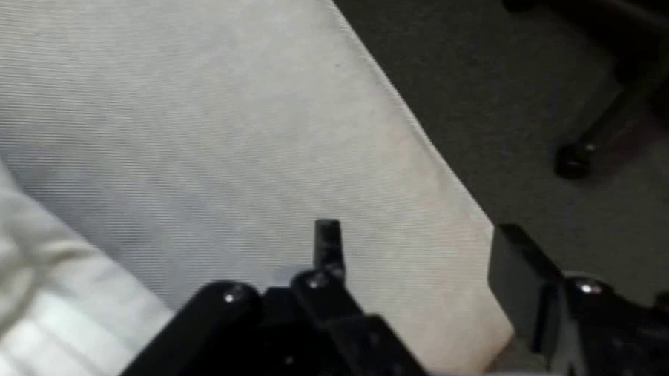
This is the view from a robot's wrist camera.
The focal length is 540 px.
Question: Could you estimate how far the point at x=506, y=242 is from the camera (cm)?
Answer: 16cm or so.

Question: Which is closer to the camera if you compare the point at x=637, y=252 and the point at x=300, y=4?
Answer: The point at x=300, y=4, by the look of it.

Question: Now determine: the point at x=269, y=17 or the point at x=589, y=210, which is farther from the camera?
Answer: The point at x=589, y=210, it's more distant.

